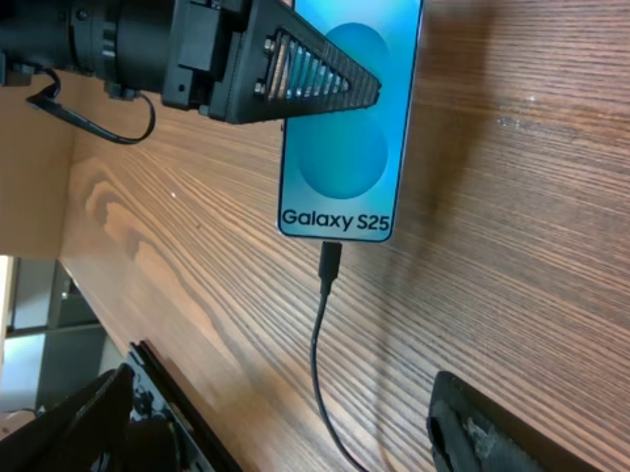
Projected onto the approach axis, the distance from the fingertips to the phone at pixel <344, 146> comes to 0.159 metres.
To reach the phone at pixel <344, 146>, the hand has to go right.
